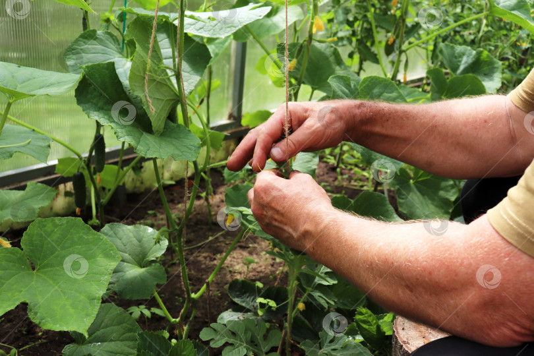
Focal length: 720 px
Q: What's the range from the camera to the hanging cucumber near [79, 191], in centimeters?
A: roughly 137.9 centimeters
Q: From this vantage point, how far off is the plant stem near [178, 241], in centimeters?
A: roughly 120.2 centimeters
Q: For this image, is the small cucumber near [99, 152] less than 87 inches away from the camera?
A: yes
